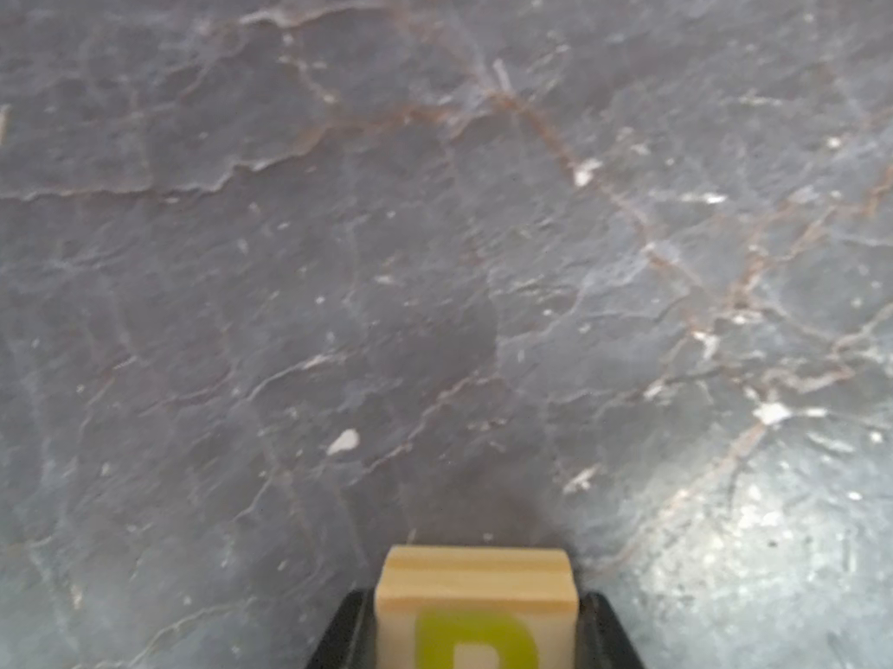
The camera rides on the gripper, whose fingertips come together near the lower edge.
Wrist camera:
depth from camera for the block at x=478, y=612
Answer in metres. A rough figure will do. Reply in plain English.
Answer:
The block at x=478, y=612 is at a depth of 0.09 m.
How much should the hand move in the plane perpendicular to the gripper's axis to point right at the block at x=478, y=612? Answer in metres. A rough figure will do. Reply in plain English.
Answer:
The planar move that aligns the end effector with the block at x=478, y=612 is 0.00 m to the right and 0.01 m up.
